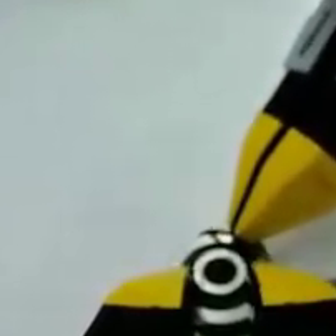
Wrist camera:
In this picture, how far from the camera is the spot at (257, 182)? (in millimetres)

130mm

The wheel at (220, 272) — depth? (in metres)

0.133m

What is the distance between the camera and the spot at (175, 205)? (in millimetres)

186mm

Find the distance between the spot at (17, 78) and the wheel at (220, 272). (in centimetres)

29.5cm

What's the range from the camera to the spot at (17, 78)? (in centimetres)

33.4cm

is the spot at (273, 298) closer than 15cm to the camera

yes

